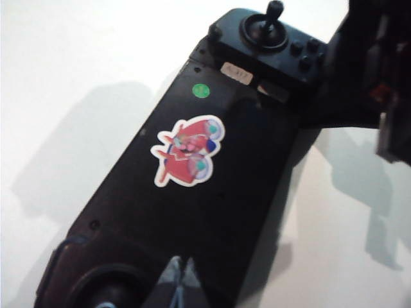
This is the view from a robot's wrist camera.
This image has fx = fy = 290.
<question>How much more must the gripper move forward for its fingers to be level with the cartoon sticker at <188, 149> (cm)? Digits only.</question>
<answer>7.2</answer>
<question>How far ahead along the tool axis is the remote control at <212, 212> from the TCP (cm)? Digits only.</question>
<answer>4.7</answer>
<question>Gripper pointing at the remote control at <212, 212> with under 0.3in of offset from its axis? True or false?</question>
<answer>False</answer>
